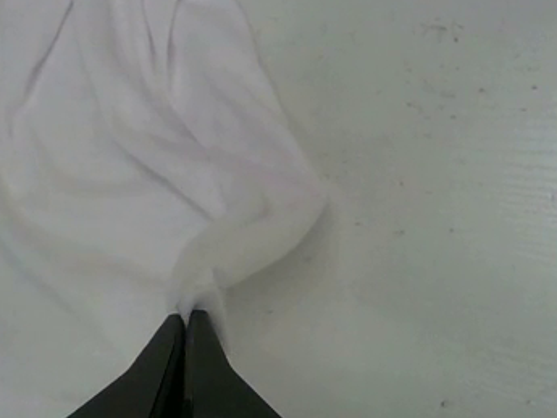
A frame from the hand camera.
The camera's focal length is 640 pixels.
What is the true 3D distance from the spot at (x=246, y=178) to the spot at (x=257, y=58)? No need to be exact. 59 millimeters or so.
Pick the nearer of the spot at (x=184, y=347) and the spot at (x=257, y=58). The spot at (x=184, y=347) is closer.
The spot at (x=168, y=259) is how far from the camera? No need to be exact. Roughly 308 millimeters.
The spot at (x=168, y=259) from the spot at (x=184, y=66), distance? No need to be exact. It comes to 96 millimeters.
